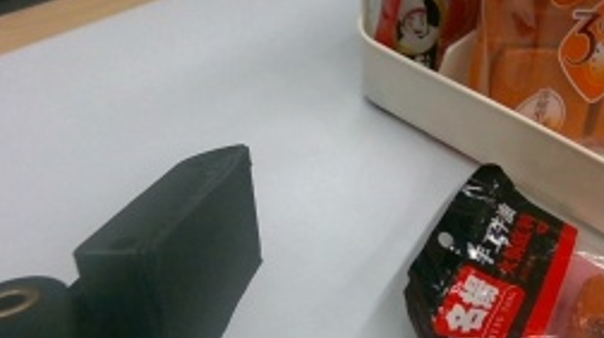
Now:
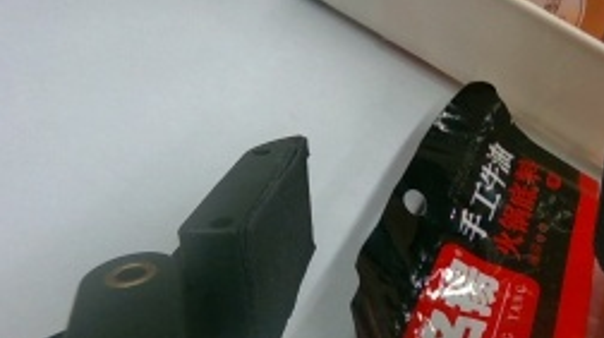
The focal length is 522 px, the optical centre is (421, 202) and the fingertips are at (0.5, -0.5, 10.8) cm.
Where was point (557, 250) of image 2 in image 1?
[540, 272]
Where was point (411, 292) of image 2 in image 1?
[441, 293]
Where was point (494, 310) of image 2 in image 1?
[494, 305]
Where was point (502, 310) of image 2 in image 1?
[498, 305]
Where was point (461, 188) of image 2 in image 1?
[477, 232]
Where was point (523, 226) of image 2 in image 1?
[518, 256]
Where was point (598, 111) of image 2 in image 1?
[573, 182]
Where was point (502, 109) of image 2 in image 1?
[507, 181]
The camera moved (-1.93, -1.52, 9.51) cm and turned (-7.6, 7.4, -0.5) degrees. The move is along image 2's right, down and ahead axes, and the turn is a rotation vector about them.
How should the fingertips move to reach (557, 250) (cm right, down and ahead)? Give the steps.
Match in image 1: (540, 272)
Lens distortion: small
Corrected for the turn = (540, 272) rotated by (7.6, -7.4, 0.5) degrees = (470, 202)
Parallax in x = 470 - 557 = -87 px
Pixels from centre = 470 - 421 = 49 px
Depth = (focal length * move right - pixels from centre * move ahead) / parallax = (522 * (-1.93) - 49 * 9.51) / (-87) = (-1007.46 - 465.99) / (-87) = -1473.45 / (-87) = 16.9 cm
Right of the camera = (x - centre x) * depth / focal length = (557 - 421) * 16.9 / 522 = 4.4 cm
Down from the camera = (y - centre y) * depth / focal length = (250 - 202) * 16.9 / 522 = 1.6 cm
Offset = (right, down, depth) - fingertips = (4.4, 1.6, 16.9) - (0.5, -0.5, 10.8) = (3.9, 2.1, 6.1) cm
If I closed now, would that point be between the fingertips? no
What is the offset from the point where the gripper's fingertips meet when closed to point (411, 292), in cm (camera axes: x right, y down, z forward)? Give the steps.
Match in image 1: (441, 293)
Lens distortion: small
Corrected for the turn = (441, 293) rotated by (7.6, -7.4, 0.5) degrees = (373, 223)
Parallax in y = 223 - 292 = -69 px
Pixels from centre = 223 - 202 = 21 px
Depth = (focal length * move down - pixels from centre * move ahead) / parallax = (522 * (-1.52) - 21 * 9.51) / (-69) = (-793.44 - 199.71) / (-69) = -993.15 / (-69) = 14.4 cm
Right of the camera = (x - centre x) * depth / focal length = (411 - 421) * 14.4 / 522 = -0.3 cm
Down from the camera = (y - centre y) * depth / focal length = (292 - 202) * 14.4 / 522 = 2.5 cm
Offset = (right, down, depth) - fingertips = (-0.3, 2.5, 14.4) - (0.5, -0.5, 10.8) = (-0.8, 3.0, 3.6) cm
If I closed now, would that point be between the fingertips? no
